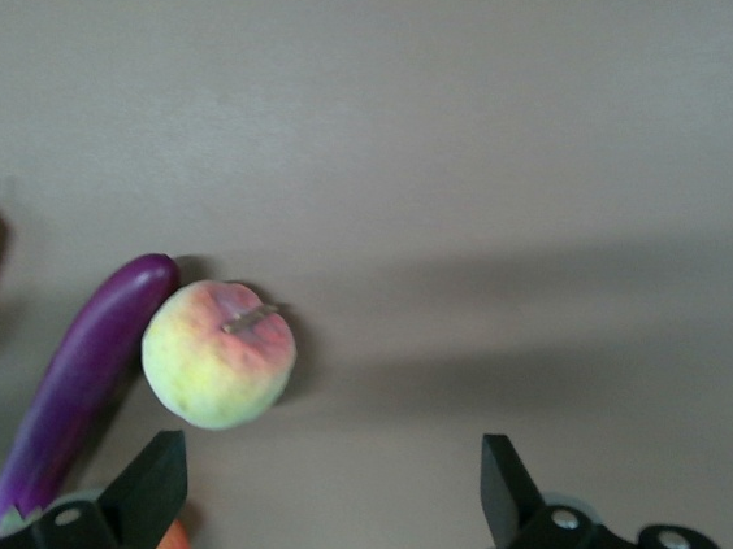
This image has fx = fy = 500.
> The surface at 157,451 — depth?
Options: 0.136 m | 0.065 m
0.136 m
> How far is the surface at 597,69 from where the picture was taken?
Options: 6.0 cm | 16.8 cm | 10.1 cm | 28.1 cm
28.1 cm
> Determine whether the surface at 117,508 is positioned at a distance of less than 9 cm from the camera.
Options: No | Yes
No
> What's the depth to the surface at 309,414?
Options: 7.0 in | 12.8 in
12.8 in
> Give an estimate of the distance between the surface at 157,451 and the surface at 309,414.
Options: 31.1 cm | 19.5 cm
19.5 cm
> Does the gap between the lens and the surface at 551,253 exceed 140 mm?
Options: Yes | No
Yes
